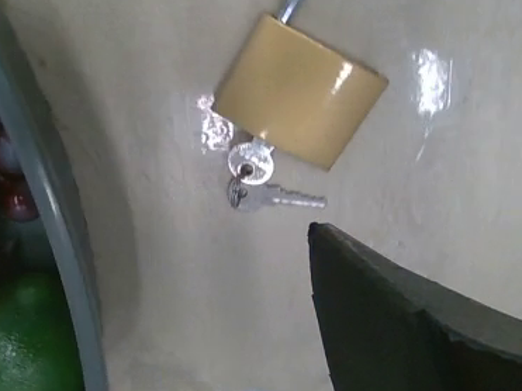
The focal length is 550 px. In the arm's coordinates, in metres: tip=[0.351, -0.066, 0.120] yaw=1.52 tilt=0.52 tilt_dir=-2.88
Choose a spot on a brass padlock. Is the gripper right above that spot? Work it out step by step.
Brass padlock: pixel (290, 89)
Going straight down, the gripper lands at: (200, 122)
Error right in the picture ≈ 0.037 m
Error up in the picture ≈ 0.021 m
Picture right, in the arm's axes = (cos(yaw), sin(yaw)) = (cos(1.52), sin(1.52)) = (0.051, 0.999)
Picture up, in the arm's axes = (-sin(yaw), cos(yaw)) = (-0.999, 0.051)
Move = error right × picture right + error up × picture up = 0.037 × (0.051, 0.999) + 0.021 × (-0.999, 0.051) = (-0.019, 0.038) m
Goal = tip + move = (0.351, -0.066) + (-0.019, 0.038) = (0.332, -0.028) m
Length of the move = √((-0.019)² + 0.038²) = 0.042 m
Lined up (within 0.02 m)? 0.042 ≥ 0.02, so no
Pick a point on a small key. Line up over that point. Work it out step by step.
Small key: pixel (246, 199)
Going straight down, the gripper lands at: (200, 122)
Error right in the picture ≈ 0.022 m
Error up in the picture ≈ -0.037 m
Picture right, in the arm's axes = (cos(yaw), sin(yaw)) = (cos(1.52), sin(1.52)) = (0.051, 0.999)
Picture up, in the arm's axes = (-sin(yaw), cos(yaw)) = (-0.999, 0.051)
Move = error right × picture right + error up × picture up = 0.022 × (0.051, 0.999) + (-0.037) × (-0.999, 0.051) = (0.038, 0.020) m
Goal = tip + move = (0.351, -0.066) + (0.038, 0.020) = (0.389, -0.046) m
Length of the move = √(0.038² + 0.020²) = 0.043 m
Lined up before moving (within 0.02 m)? 0.043 ≥ 0.02, so no
